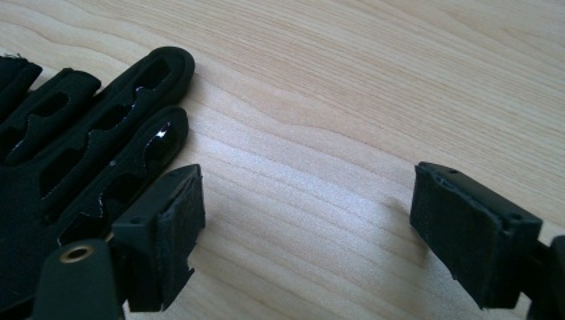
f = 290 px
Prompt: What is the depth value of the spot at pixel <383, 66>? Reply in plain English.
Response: 14 centimeters.

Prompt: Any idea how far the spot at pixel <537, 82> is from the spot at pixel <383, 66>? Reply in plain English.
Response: Roughly 7 centimeters in a straight line.

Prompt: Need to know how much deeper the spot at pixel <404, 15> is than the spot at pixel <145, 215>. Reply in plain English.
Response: 10 centimeters, approximately.

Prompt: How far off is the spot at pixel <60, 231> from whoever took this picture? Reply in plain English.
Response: Approximately 9 centimeters.

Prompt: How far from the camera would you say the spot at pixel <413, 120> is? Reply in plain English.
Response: Somewhere near 13 centimeters.

